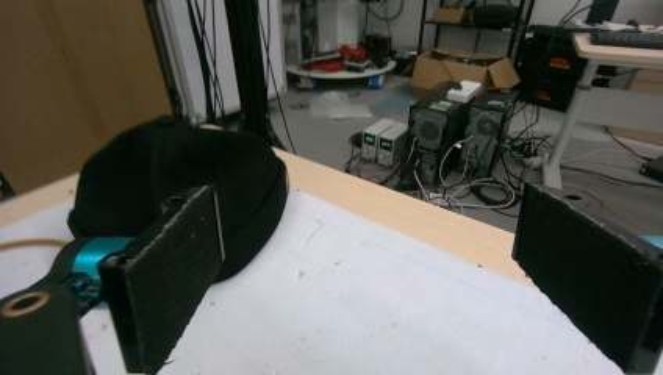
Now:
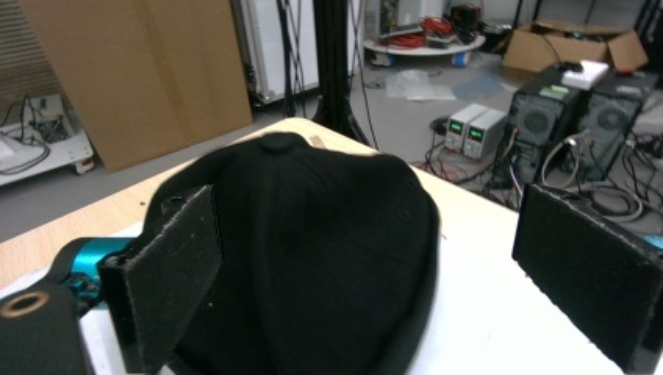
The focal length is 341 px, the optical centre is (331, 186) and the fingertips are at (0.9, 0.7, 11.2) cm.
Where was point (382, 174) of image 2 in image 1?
[243, 143]
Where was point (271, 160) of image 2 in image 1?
[161, 130]
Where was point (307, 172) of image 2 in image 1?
[185, 137]
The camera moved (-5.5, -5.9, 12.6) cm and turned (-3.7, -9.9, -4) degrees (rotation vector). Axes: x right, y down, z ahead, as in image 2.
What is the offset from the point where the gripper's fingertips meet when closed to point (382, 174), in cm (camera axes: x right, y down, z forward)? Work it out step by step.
In image 1: (243, 143)
Lens distortion: small
With the camera's turn undone = (243, 143) rotated by (3.7, 9.9, 4) degrees = (307, 118)
Shift in x = 307 − 382 = -75 px
Pixels from centre = 307 − 331 = -24 px
Depth = (focal length × move right − pixels from centre × move ahead) / shift = (341 × (-5.5) − (-24) × 12.6) / (-75) = (-1875.5 − (-302.4)) / (-75) = -1573.1 / (-75) = 21.0 cm
Right of the camera = (x − centre x) × depth / focal length = (382 − 331) × 21.0 / 341 = 3.1 cm
Down from the camera = (y − centre y) × depth / focal length = (174 − 186) × 21.0 / 341 = -0.7 cm
Offset = (right, down, depth) − fingertips = (3.1, -0.7, 21.0) − (0.9, 0.7, 11.2) = (2.2, -1.4, 9.8) cm
Between the fingers? no
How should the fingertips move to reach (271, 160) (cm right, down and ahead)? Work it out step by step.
In image 1: (161, 130)
Lens distortion: small
With the camera's turn undone = (161, 130) rotated by (3.7, 9.9, 4) degrees = (232, 102)
Shift in y = 102 − 160 = -58 px
Pixels from centre = 102 − 186 = -84 px
Depth = (focal length × move down − pixels from centre × move ahead) / shift = (341 × (-5.9) − (-84) × 12.6) / (-58) = (-2011.9 − (-1058.4)) / (-58) = -953.5 / (-58) = 16.4 cm
Right of the camera = (x − centre x) × depth / focal length = (271 − 331) × 16.4 / 341 = -2.9 cm
Down from the camera = (y − centre y) × depth / focal length = (160 − 186) × 16.4 / 341 = -1.3 cm
Offset = (right, down, depth) − fingertips = (-2.9, -1.3, 16.4) − (0.9, 0.7, 11.2) = (-3.8, -2.0, 5.2) cm
Between the fingers? no
